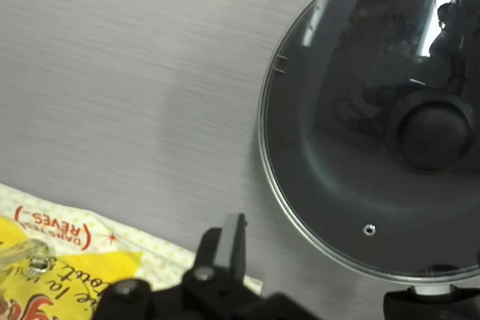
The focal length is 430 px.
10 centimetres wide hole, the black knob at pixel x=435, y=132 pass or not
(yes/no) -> yes
